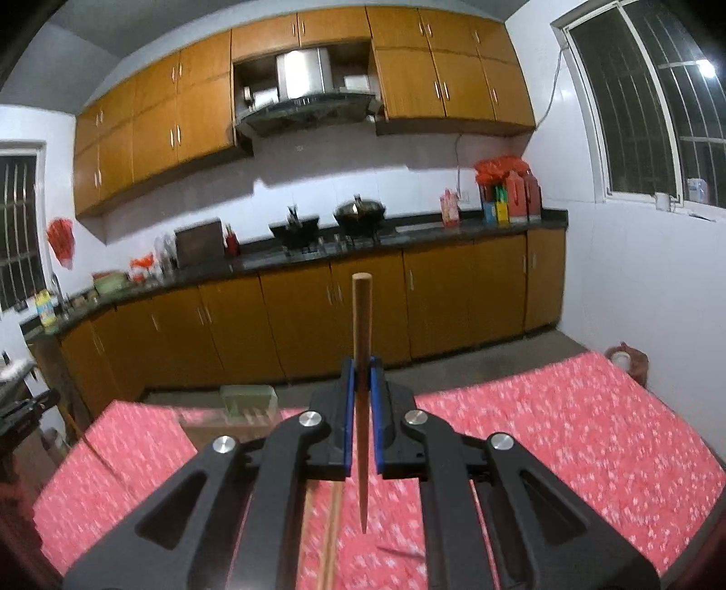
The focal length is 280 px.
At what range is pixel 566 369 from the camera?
46.8 centimetres

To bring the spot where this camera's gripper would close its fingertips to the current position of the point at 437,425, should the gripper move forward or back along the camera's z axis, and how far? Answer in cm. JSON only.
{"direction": "back", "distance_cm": 5.5}

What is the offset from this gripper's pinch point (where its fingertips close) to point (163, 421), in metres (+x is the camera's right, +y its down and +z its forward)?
(-0.433, 0.235, 0.317)

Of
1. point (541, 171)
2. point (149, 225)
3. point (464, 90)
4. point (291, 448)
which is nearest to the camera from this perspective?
point (291, 448)

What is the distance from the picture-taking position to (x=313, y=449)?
0.230 ft

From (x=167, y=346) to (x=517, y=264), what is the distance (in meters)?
2.26

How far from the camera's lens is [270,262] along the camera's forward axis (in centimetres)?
142.0

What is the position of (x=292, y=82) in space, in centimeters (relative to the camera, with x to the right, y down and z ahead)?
(-43.2, -133.1, 132.8)

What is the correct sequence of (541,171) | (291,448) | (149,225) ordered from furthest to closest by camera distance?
1. (149,225)
2. (541,171)
3. (291,448)

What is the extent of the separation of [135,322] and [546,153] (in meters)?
3.04

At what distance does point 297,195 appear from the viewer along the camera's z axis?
1.84 meters

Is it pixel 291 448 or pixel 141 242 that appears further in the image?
pixel 141 242

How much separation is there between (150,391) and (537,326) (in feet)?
9.48

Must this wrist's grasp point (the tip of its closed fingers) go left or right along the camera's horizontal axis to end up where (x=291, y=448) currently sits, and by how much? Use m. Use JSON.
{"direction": "left", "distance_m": 0.020}

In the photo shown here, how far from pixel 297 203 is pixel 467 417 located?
178.8 centimetres

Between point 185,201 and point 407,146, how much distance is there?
1731 mm

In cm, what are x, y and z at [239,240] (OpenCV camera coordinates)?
(-89.6, -41.0, 188.2)

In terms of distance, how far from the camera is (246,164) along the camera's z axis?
5.703ft

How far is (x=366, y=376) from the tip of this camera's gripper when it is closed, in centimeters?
1.7

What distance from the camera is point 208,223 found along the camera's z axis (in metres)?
1.79

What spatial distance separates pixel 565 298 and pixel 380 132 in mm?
1759

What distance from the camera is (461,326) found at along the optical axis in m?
1.61

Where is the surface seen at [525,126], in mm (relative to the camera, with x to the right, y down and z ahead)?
(1183, -1224, 1485)

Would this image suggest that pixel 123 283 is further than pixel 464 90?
Yes

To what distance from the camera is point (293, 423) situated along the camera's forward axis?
75 mm

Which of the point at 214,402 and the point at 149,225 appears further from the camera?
the point at 149,225

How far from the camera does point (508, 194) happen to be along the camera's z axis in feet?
5.37
